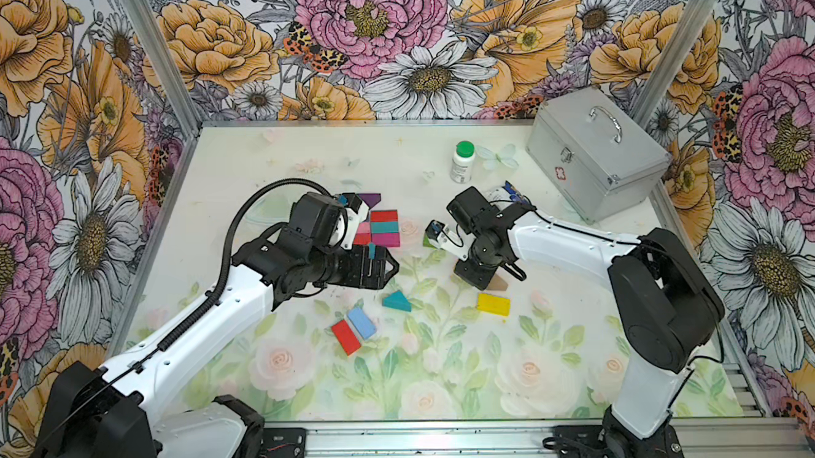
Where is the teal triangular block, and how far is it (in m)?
(397, 300), 0.911 m
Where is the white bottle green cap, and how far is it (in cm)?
(460, 169), 107.8 cm
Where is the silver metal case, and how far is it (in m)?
(575, 140), 0.995 m
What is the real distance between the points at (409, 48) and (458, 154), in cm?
27.9
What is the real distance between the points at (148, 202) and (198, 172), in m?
0.132
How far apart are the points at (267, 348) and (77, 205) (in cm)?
42.6
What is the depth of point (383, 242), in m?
0.987
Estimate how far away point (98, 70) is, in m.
0.886
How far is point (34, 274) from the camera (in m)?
0.730
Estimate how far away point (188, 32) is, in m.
1.061
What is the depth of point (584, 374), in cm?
83.5
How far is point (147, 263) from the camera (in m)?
1.032
